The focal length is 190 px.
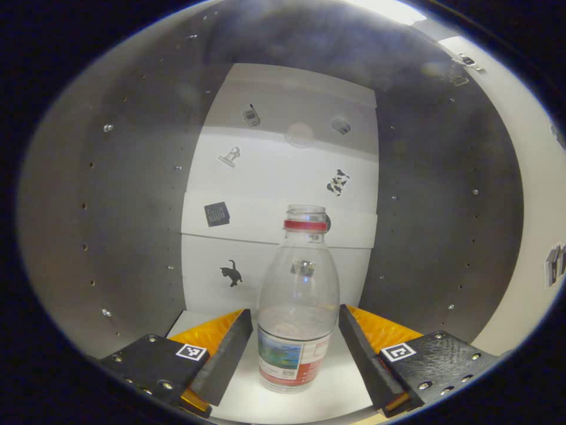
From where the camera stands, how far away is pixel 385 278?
27.6 cm

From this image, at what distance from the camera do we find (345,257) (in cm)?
32.1

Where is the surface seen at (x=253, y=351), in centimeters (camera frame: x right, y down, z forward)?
(-4.6, 22.4, 19.7)

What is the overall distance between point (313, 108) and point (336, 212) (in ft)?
0.805

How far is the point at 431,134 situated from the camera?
0.198m

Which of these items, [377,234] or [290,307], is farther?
[377,234]

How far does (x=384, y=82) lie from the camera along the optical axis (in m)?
0.296

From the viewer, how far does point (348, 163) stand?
0.334 m

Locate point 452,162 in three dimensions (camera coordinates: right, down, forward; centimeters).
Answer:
(22.4, -7.9, 16.6)

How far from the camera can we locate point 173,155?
0.708 ft

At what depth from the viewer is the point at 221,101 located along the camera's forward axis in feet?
0.979

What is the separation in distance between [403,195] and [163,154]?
0.362 metres

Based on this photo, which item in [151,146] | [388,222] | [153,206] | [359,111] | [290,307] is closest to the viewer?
[290,307]

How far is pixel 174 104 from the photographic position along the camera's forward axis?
0.546ft

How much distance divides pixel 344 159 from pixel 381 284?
0.275 metres

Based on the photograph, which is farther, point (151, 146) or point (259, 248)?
point (259, 248)

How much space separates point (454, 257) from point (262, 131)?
0.373 m

